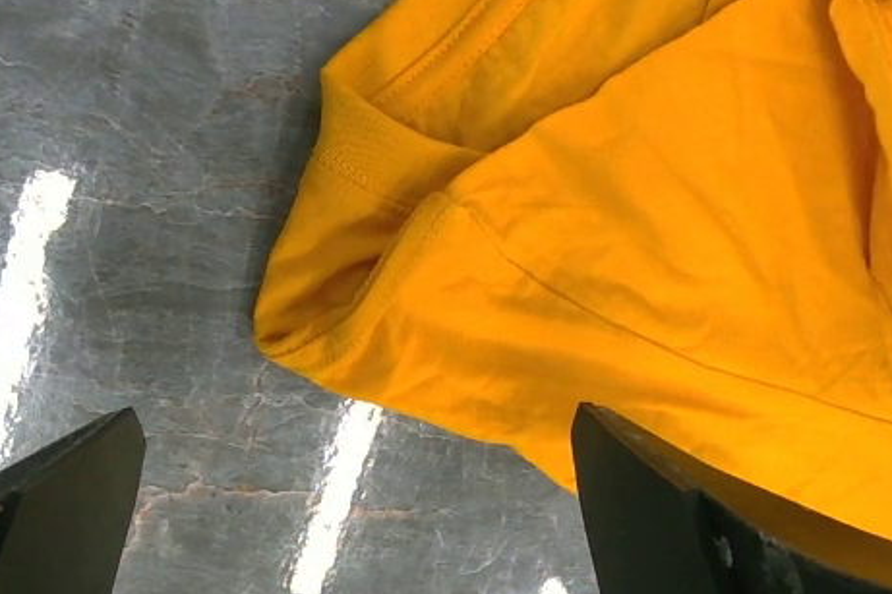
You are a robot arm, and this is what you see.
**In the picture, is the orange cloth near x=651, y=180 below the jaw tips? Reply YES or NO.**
NO

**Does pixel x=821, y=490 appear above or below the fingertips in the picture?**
below

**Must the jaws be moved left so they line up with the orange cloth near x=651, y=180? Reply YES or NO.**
NO

